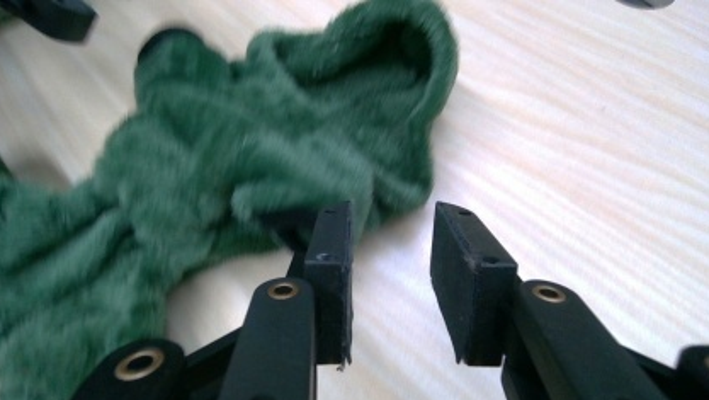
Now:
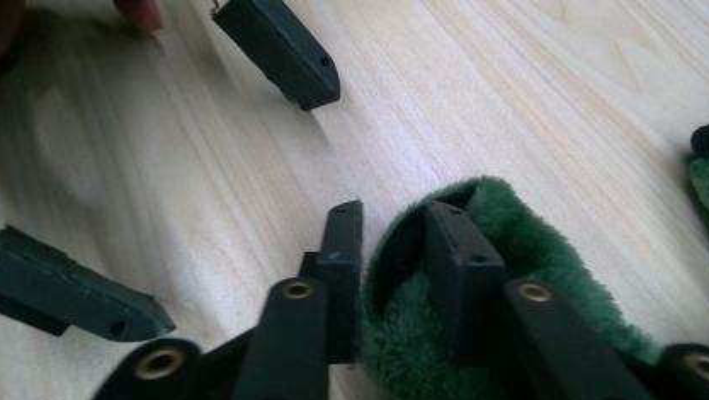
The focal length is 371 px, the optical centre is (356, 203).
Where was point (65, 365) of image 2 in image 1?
out of view
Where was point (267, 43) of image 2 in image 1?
moved
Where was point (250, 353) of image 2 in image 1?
on the gripper
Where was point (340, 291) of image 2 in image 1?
on the gripper
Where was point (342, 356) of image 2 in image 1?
on the gripper
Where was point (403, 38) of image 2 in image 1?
[65, 80]
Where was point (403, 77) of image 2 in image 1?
[60, 101]
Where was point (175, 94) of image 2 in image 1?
out of view
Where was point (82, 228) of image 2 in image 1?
out of view
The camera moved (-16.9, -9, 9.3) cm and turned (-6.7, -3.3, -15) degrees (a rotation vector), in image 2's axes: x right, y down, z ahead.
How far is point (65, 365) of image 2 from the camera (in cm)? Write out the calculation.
Match in image 1: out of view, so can't triangulate
Estimated depth: about 10.2 cm
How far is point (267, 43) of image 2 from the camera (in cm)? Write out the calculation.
Match in image 1: it moved, so can't triangulate
Estimated depth: about 11.1 cm
